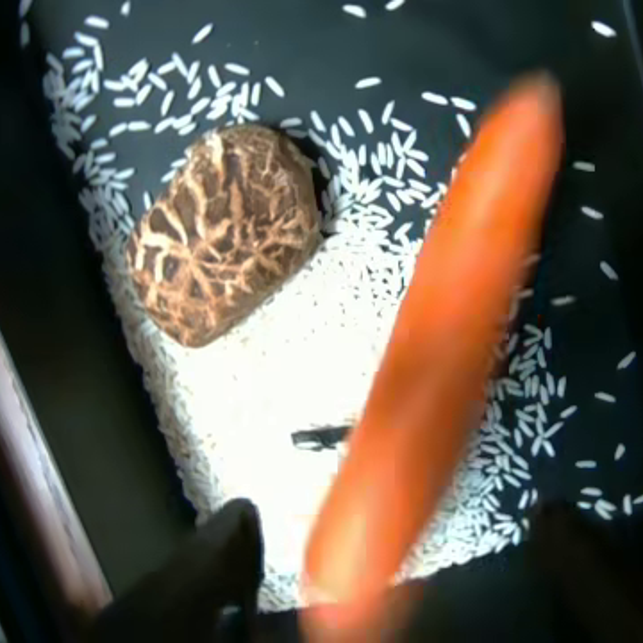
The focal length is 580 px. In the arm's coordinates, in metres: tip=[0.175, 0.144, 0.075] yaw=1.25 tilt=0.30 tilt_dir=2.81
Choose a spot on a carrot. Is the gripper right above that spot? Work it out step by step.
Carrot: pixel (424, 400)
Spot straight below the gripper: (394, 419)
Gap right in the image ≈ 0.008 m
Gap up in the image ≈ 0.006 m
Image right, in the arm's axes = (cos(yaw), sin(yaw)) = (cos(1.25), sin(1.25)) = (0.315, 0.949)
Image up, in the arm's axes = (-sin(yaw), cos(yaw)) = (-0.949, 0.315)
Move = gap right × image right + gap up × image up = 0.008 × (0.315, 0.949) + 0.006 × (-0.949, 0.315) = (-0.003, 0.009) m
New position = tip + move = (0.175, 0.144) + (-0.003, 0.009) = (0.172, 0.153) m
Distance to move = √((-0.003)² + 0.009²) = 0.009 m
Lined up (within 0.02 m)? 0.009 < 0.02, so yes
